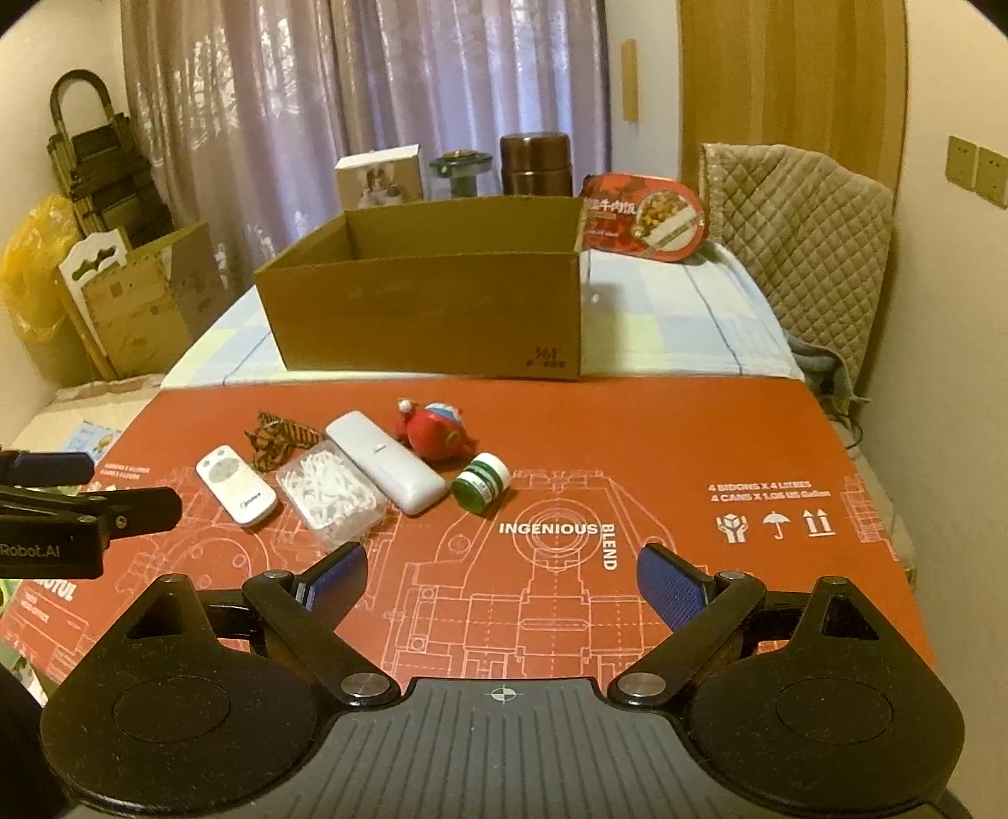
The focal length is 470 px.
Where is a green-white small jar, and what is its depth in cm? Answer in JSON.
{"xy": [480, 484], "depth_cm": 31.6}
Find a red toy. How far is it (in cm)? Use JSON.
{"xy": [437, 431], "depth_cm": 34.7}
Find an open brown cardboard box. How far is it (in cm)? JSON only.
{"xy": [429, 309], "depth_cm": 41.5}
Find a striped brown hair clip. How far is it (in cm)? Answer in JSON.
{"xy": [278, 436], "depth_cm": 39.4}
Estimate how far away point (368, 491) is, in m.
0.323
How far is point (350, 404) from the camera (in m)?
0.444
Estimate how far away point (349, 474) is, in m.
0.335
